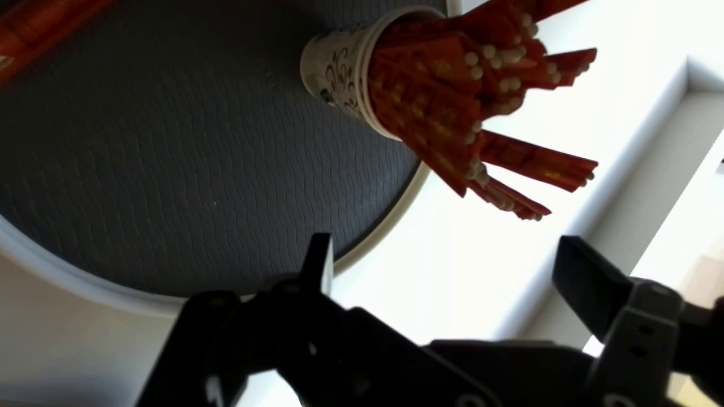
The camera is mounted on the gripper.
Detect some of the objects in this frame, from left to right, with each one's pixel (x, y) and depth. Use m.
- red chopstick packet: [30, 27]; 0.249 m
- patterned paper cup: [334, 65]; 0.300 m
- red chopstick packet: [396, 34]; 0.244 m
- red chopstick packet: [398, 122]; 0.237 m
- red chopstick packet: [429, 101]; 0.196 m
- red chopstick packet: [444, 58]; 0.173 m
- red chopstick packet: [499, 23]; 0.165 m
- red chopstick packet: [505, 198]; 0.196 m
- red chopstick packet: [507, 103]; 0.174 m
- red chopstick packet: [543, 76]; 0.179 m
- red chopstick packet: [568, 172]; 0.224 m
- red chopstick packet: [571, 65]; 0.187 m

